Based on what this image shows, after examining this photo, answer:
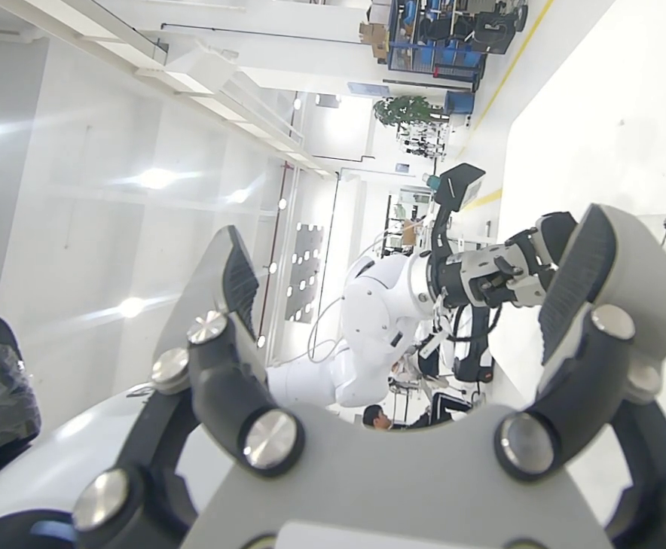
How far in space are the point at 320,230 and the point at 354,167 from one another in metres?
1.483

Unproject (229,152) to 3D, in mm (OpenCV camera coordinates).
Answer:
(-1644, -2042, 5629)

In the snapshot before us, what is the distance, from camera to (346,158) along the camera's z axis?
6539mm

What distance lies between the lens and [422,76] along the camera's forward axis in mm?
4498

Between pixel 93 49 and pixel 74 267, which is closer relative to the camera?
pixel 93 49

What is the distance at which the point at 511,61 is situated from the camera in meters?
2.981

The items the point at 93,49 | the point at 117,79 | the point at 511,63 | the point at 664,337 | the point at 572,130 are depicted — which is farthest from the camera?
the point at 117,79

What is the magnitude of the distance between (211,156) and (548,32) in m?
4.870

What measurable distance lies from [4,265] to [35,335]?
81.8 cm

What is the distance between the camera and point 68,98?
3.852 meters

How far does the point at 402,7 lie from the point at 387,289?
4878mm

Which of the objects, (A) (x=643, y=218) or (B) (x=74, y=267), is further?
(B) (x=74, y=267)

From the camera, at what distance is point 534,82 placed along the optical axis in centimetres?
229.3

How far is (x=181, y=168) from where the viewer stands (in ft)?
16.681

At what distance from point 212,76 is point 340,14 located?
1.904 meters

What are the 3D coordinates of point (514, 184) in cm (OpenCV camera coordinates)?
(42.0, -20.4, 68.5)

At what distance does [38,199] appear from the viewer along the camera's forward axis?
3.975m

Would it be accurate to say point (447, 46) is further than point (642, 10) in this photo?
Yes

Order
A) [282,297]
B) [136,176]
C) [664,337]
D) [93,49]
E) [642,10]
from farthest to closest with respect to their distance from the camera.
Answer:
[282,297]
[136,176]
[93,49]
[642,10]
[664,337]

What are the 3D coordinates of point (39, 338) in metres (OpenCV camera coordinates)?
(-2.936, 0.545, 4.428)

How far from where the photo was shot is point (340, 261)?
7.148m

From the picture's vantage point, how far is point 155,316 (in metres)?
5.492

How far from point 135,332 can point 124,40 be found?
3.575 meters
